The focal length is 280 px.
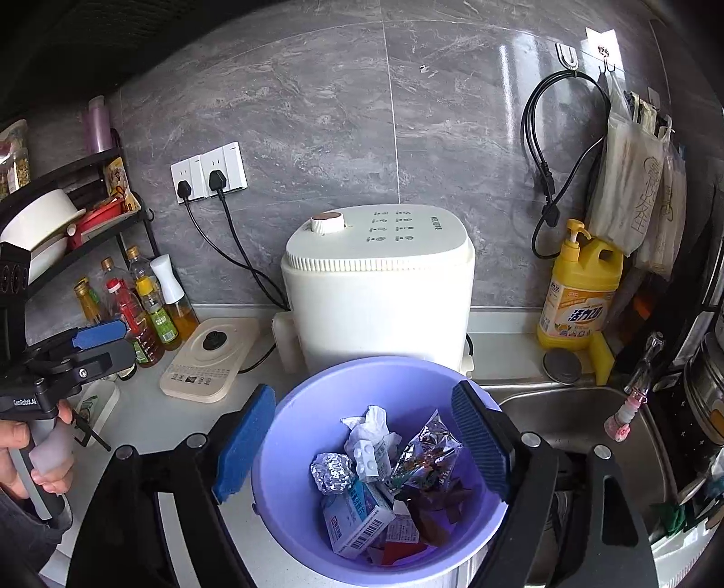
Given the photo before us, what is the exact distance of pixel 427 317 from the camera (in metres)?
0.25

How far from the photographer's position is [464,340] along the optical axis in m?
0.29

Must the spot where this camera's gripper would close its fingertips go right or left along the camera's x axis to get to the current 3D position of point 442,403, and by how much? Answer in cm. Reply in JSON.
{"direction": "right", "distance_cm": 7.4}

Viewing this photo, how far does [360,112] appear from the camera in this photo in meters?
0.34

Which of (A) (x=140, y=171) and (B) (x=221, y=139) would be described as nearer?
(B) (x=221, y=139)

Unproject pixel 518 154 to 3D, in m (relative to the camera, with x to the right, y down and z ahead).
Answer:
(0.240, -0.238, 0.326)

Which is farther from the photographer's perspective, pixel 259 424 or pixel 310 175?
pixel 310 175

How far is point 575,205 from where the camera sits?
336 mm

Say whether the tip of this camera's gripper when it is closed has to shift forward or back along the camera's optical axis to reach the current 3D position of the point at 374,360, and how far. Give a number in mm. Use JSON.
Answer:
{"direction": "forward", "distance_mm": 123}

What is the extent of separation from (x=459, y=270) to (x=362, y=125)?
280 millimetres

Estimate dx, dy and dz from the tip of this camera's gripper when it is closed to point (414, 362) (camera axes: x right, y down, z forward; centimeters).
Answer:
(4.6, 1.1, 11.6)

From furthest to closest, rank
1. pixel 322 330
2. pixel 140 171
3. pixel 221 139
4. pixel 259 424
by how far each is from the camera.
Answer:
pixel 140 171 → pixel 221 139 → pixel 322 330 → pixel 259 424

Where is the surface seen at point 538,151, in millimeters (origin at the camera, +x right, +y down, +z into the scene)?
(267, -240, 308)

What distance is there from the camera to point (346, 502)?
217 millimetres

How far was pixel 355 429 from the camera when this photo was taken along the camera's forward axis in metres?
0.27

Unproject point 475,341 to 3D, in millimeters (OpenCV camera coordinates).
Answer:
(212, 59, 490)

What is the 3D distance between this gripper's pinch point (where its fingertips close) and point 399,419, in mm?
174

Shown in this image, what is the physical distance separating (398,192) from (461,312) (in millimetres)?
237

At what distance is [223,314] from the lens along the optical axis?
0.59 meters

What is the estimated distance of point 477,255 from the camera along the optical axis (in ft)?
1.44

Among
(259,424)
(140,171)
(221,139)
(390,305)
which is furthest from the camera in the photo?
(140,171)

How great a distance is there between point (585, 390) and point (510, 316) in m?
0.21

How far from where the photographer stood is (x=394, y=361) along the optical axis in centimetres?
24.8

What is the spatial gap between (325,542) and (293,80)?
1.926 feet

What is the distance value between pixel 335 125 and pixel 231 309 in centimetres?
44.2

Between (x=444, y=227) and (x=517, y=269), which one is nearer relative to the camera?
(x=444, y=227)

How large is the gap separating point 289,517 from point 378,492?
0.10 meters
